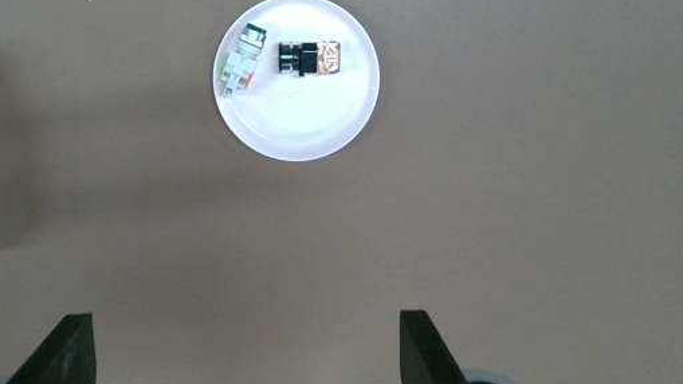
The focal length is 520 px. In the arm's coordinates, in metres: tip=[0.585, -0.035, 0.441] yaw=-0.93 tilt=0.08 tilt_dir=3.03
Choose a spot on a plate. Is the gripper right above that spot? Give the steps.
Plate: pixel (294, 117)
Where the gripper would land: (289, 116)
Error right in the picture ~ 0.006 m
Error up in the picture ~ -0.001 m
Picture right, in the arm's axes = (cos(yaw), sin(yaw)) = (cos(-0.93), sin(-0.93)) = (0.598, -0.802)
Picture up, in the arm's axes = (-sin(yaw), cos(yaw)) = (0.802, 0.598)
Move = error right * picture right + error up * picture up = 0.006 * (0.598, -0.802) + (-0.001) * (0.802, 0.598) = (0.003, -0.005) m
Target = tip + move = (0.585, -0.035) + (0.003, -0.005) = (0.588, -0.040) m
Length of the move = sqrt(0.003**2 + (-0.005)**2) = 0.006 m
Lined up (within 0.02 m)? 0.006 < 0.02, so yes
